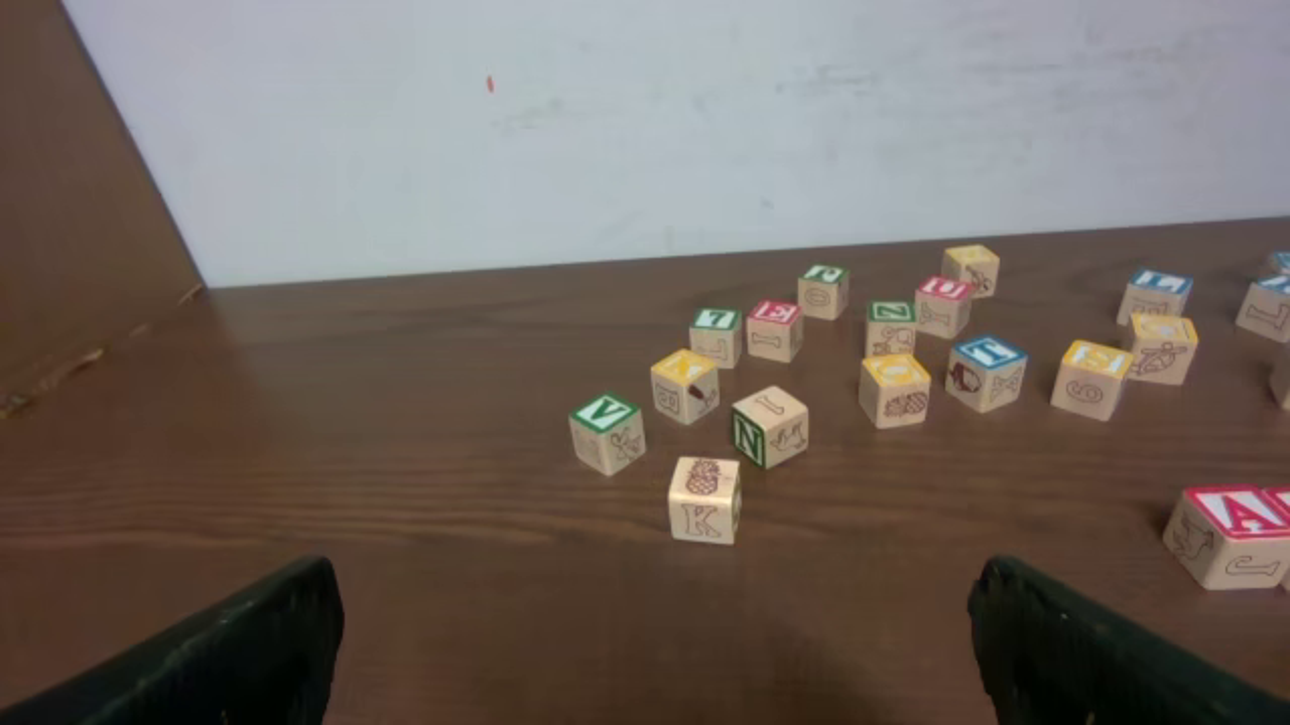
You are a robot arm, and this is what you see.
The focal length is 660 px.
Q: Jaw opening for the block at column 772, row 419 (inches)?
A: 1.8 in
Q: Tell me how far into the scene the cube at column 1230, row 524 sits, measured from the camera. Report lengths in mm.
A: Looks like 257 mm.
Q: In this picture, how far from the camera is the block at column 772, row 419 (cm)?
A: It's roughly 34.3 cm from the lens.
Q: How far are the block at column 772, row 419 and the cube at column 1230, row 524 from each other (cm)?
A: roughly 19.0 cm
